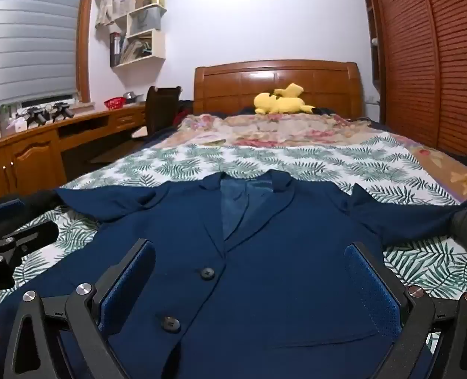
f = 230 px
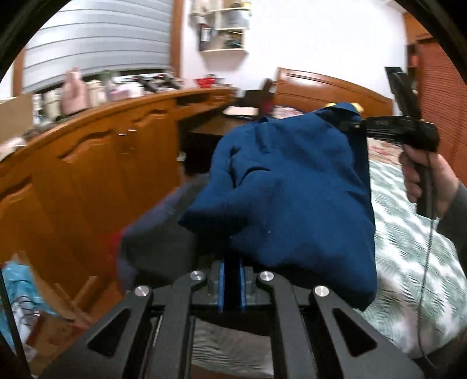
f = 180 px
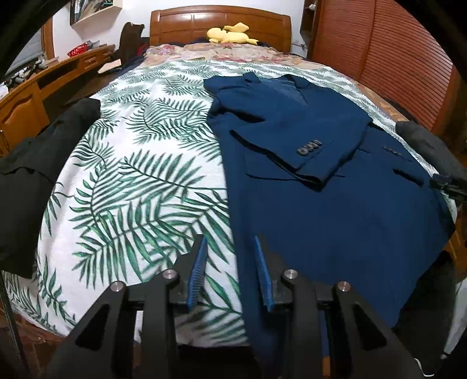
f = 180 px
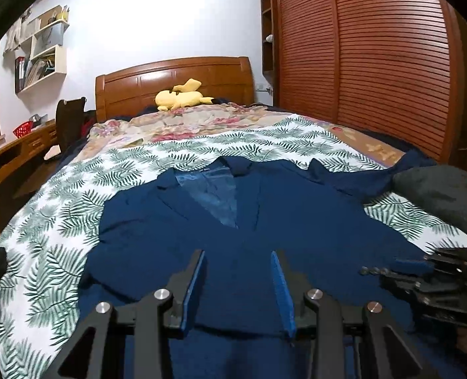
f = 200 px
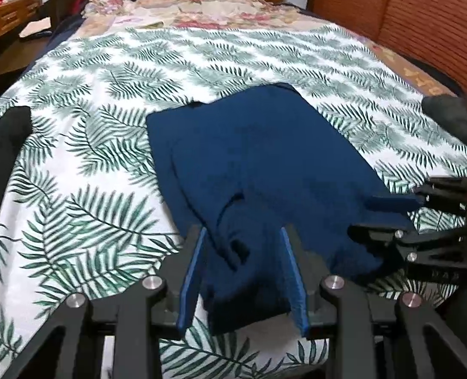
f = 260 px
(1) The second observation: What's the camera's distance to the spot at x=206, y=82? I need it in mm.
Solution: About 1531 millimeters.
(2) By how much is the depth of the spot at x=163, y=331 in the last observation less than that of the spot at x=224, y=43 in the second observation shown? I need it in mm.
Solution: 1376 millimeters.
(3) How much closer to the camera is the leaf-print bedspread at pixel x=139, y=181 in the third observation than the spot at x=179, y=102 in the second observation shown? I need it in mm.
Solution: 941 millimeters.
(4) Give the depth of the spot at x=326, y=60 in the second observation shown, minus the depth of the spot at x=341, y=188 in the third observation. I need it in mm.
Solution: 1194 millimeters.
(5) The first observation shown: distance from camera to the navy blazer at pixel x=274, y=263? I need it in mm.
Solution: About 287 millimeters.
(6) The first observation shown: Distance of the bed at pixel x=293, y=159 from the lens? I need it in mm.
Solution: About 735 millimeters.
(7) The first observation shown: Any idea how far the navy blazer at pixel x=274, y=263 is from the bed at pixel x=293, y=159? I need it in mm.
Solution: About 511 millimeters.
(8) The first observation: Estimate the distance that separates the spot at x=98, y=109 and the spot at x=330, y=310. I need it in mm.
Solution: About 2275 millimeters.
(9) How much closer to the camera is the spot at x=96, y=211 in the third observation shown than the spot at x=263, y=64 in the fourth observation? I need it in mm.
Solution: 1678 millimeters.
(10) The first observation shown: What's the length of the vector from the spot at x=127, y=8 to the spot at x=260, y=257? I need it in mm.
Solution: About 2634 millimeters.
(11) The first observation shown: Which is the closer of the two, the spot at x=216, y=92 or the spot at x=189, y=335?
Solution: The spot at x=189, y=335.
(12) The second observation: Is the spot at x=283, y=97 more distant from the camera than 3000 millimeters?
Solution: No.
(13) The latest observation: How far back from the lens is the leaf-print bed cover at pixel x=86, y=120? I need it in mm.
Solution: About 383 millimeters.
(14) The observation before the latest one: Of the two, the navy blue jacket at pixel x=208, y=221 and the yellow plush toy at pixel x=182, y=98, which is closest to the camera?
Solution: The navy blue jacket.
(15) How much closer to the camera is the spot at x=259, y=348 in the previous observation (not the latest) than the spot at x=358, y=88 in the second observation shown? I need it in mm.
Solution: 1230 millimeters.
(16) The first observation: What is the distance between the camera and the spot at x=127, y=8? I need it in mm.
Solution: About 1619 millimeters.
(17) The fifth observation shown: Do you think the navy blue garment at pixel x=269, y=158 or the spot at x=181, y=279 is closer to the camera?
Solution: The spot at x=181, y=279.
